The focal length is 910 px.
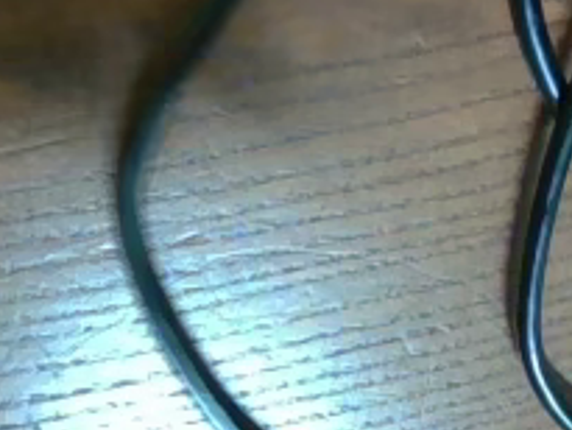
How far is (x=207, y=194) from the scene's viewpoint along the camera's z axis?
144mm

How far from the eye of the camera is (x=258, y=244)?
0.15m

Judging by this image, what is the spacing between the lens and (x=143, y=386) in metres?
0.15

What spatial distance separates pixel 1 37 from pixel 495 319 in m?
0.10

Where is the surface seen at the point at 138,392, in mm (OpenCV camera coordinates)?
(-24, 29, 151)

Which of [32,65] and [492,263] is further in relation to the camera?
[492,263]

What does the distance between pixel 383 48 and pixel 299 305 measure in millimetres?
45

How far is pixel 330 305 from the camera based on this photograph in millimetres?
154

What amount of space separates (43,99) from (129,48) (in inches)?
0.57

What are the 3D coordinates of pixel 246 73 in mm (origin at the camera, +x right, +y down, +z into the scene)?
(-6, -22, 141)

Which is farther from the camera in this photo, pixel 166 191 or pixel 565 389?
pixel 565 389

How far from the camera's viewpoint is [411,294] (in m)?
0.16

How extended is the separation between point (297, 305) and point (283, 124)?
31 millimetres

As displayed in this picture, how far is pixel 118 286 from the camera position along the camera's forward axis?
0.14 meters

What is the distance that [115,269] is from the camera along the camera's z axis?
0.474 ft

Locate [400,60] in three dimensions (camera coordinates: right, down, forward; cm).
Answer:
(1.9, -2.5, 14.5)

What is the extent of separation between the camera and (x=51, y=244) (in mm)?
141

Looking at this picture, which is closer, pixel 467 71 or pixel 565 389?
pixel 467 71

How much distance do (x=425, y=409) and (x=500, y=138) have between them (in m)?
0.05

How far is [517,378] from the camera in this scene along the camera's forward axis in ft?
0.55
